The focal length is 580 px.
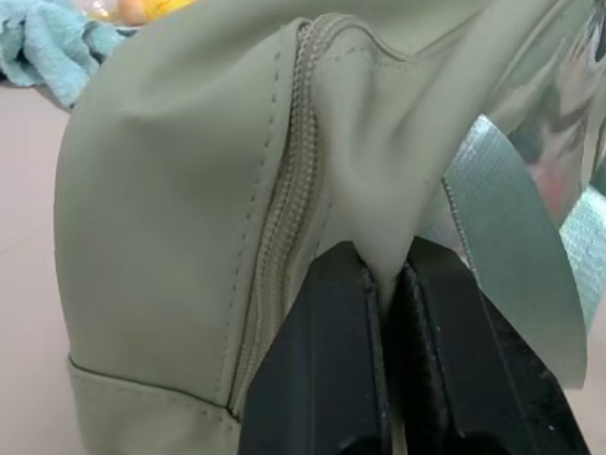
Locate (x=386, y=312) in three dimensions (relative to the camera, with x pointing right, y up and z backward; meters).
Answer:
(0.012, -0.012, -0.084)

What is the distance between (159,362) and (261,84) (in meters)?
0.07

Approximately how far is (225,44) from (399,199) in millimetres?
58

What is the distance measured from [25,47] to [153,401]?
0.42 metres

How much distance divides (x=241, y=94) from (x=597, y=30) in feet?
0.37

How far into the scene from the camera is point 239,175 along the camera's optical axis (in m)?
0.11

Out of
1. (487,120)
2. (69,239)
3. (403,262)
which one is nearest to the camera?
(403,262)

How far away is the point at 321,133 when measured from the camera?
3.88 inches

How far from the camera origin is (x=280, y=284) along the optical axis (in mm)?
110

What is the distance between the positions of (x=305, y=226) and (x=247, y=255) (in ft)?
0.05

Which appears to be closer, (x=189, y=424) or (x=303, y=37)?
(x=303, y=37)

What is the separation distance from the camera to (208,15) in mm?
125

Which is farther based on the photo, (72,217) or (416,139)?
(72,217)

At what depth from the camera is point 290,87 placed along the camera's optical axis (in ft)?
0.33

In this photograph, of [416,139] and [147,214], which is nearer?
[416,139]

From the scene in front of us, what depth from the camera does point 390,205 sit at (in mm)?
87

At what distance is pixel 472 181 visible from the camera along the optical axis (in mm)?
106

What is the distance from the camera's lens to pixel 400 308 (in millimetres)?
80

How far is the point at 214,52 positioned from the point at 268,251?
0.04 metres

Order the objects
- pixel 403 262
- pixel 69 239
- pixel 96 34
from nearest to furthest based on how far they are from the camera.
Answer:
pixel 403 262 < pixel 69 239 < pixel 96 34

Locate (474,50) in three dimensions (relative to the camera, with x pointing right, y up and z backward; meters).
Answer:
(0.031, 0.033, -0.105)

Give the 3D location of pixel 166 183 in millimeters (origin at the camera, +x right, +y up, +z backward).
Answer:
(-27, 9, -116)

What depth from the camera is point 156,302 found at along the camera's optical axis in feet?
0.41
